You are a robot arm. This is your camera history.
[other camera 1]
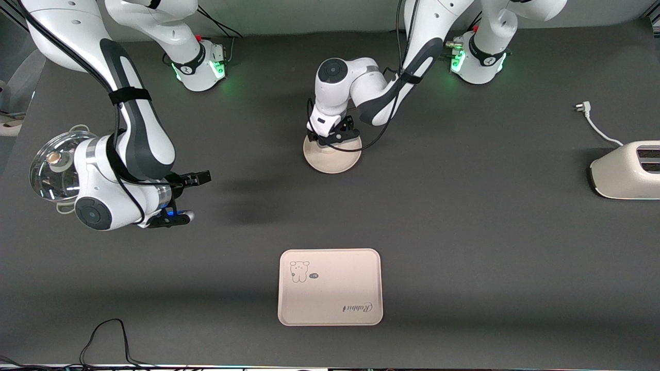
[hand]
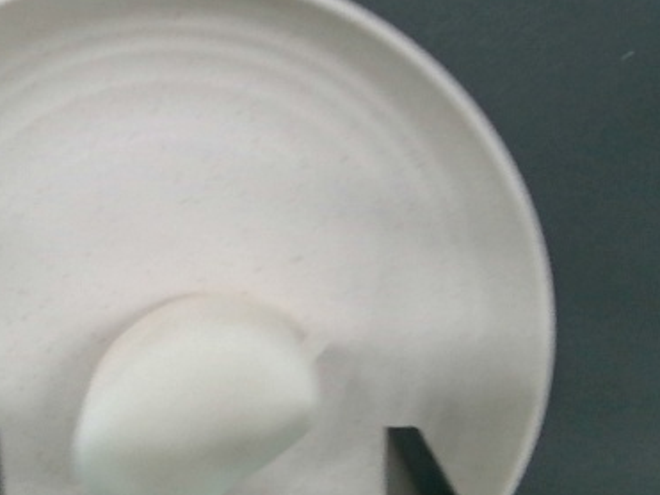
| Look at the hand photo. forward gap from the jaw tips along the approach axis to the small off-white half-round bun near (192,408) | 2.4 cm |
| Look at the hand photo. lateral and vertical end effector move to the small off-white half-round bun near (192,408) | 0.2 cm left; 0.8 cm up |
